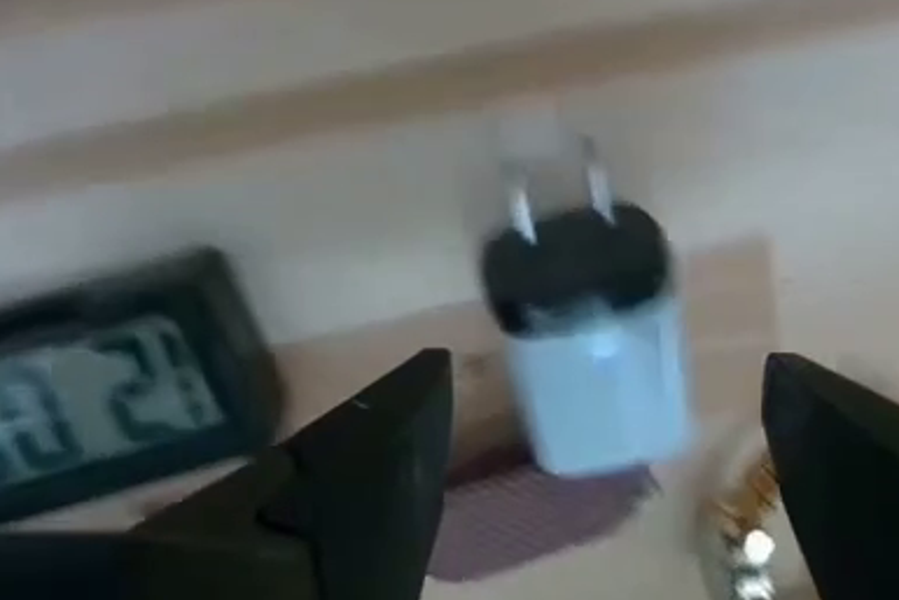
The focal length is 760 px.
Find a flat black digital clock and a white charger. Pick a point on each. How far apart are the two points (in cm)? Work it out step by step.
Flat black digital clock: at (47, 409), depth ~ 12.1 cm
White charger: at (584, 335), depth ~ 11.1 cm
Difference across the image ~ 8.6 cm
Depth difference = 12.1 - 11.1 = 1.0 cm
Distance = sqrt(difference across the image**2 + depth difference**2) = sqrt(8.6**2 + 1.0**2) = 8.7 cm
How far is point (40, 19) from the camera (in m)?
0.110
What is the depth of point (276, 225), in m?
0.128
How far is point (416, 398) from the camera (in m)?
0.088
